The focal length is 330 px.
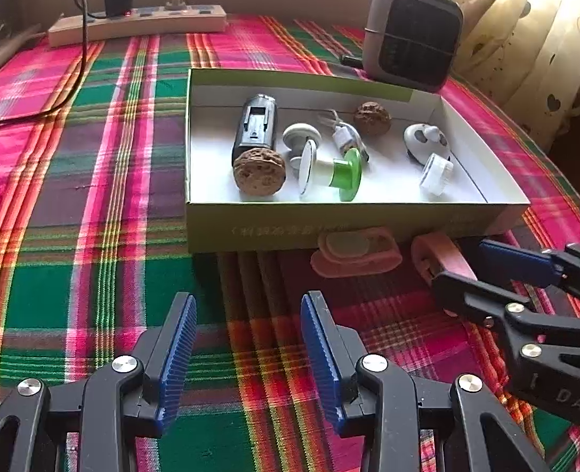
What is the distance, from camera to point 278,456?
111mm

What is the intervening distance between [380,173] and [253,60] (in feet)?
0.67

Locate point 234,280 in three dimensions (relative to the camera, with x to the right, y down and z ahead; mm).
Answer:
(-27, 22, 158)

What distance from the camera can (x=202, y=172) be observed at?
0.19m

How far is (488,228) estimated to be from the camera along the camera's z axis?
209 millimetres

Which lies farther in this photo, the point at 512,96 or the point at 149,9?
the point at 512,96

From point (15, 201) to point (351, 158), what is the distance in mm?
212

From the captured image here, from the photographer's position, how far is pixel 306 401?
0.13m

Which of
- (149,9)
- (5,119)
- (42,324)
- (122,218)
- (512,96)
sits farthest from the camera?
(512,96)

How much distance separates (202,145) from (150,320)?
0.416 ft

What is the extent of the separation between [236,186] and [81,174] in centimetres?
10.4

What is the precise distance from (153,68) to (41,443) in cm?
33.4

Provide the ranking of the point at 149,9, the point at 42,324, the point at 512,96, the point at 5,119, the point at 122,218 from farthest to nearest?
the point at 512,96 → the point at 149,9 → the point at 5,119 → the point at 122,218 → the point at 42,324

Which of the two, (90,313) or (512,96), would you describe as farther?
(512,96)

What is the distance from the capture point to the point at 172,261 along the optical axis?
0.512 ft

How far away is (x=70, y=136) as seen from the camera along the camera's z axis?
7.76 inches

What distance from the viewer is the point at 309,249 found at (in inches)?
7.03

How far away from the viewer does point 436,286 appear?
0.15 m

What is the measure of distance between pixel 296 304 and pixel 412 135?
17.8 cm

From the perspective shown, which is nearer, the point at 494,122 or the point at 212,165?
the point at 212,165

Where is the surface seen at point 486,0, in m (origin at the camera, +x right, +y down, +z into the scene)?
(0.403, -0.436, 0.429)

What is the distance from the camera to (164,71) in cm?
28.0

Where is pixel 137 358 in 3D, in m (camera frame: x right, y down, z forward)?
(-0.040, 0.034, 0.077)
